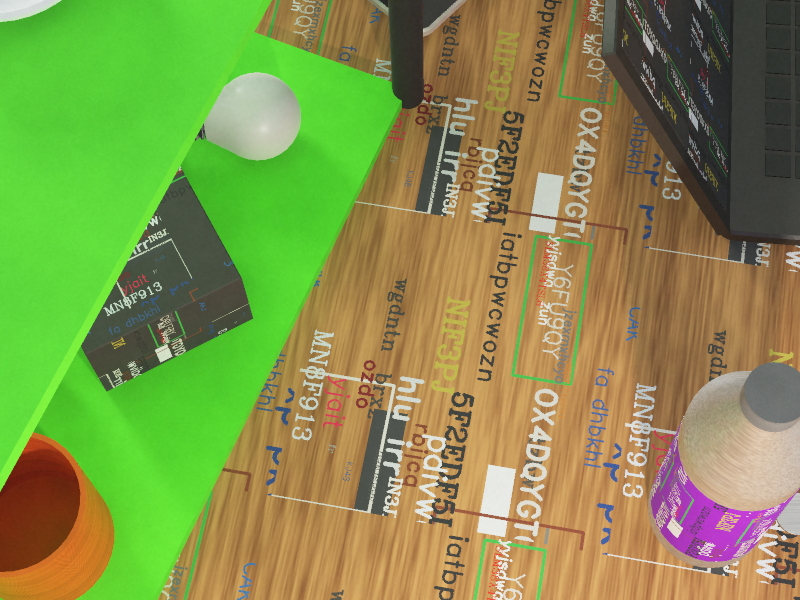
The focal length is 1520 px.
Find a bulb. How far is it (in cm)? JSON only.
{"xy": [254, 117], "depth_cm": 93.1}
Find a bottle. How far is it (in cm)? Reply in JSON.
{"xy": [729, 466], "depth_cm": 73.9}
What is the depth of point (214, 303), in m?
0.887
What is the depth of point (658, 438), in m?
0.906
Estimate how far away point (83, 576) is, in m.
0.846
